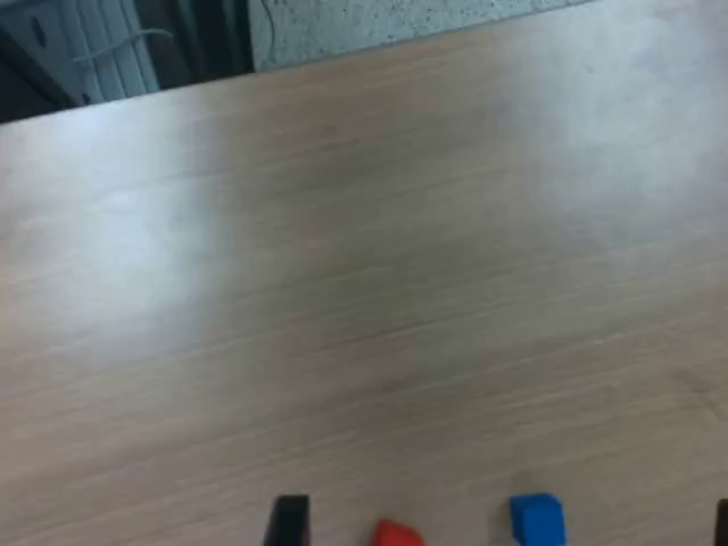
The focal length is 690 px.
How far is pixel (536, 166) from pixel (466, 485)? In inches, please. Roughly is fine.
My estimate is 8in.

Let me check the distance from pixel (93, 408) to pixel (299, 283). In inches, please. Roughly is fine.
Around 6in, point to point.

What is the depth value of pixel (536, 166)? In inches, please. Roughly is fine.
It's roughly 18in from the lens.

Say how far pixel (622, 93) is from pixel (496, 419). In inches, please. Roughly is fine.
My estimate is 9in.

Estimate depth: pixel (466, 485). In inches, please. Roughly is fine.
It's 18in away.

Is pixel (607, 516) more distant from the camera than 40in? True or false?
False.

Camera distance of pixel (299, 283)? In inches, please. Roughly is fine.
Its depth is about 17in.

